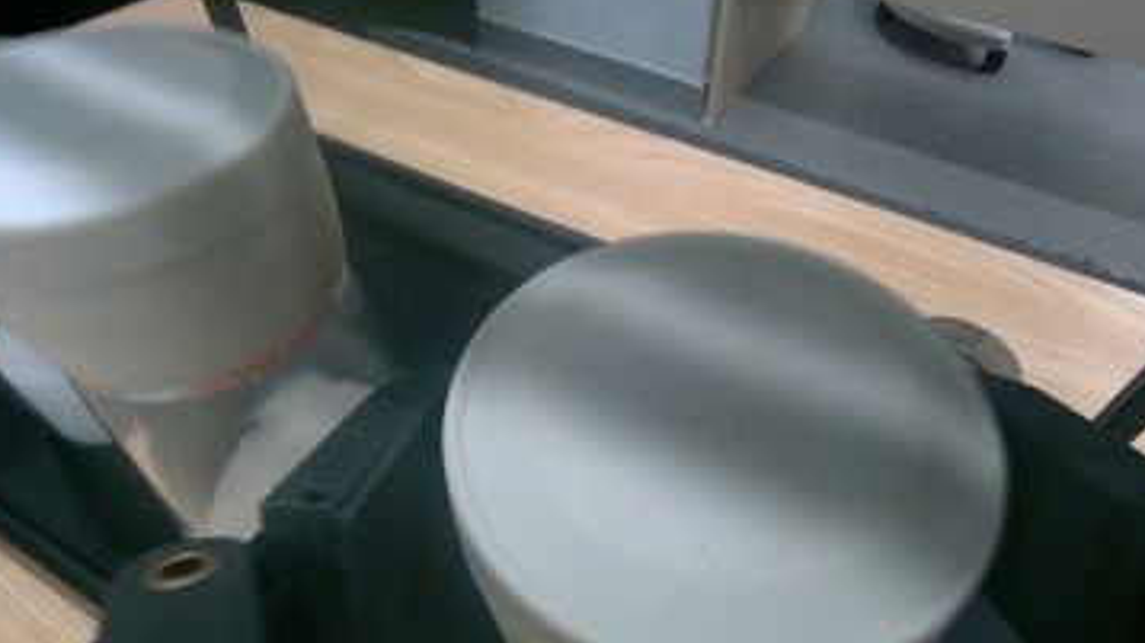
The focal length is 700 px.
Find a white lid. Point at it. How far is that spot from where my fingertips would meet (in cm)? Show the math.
Where the fingertips would meet: at (691, 406), depth: about 11.2 cm
White lid: at (724, 452), depth: about 7.4 cm
Ahead = object depth - fingertip depth = 7.4 - 11.2 = -3.8 cm
Right of the fingertips: about 0.1 cm
Down from the fingertips: about 0.3 cm
Distance = sqrt(ahead^2 + right^2 + down^2) = sqrt((-3.8)^2 + 0.1^2 + 0.3^2) = 3.8 cm
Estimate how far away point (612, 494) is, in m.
0.070
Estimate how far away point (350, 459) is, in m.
0.074
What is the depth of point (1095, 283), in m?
0.348
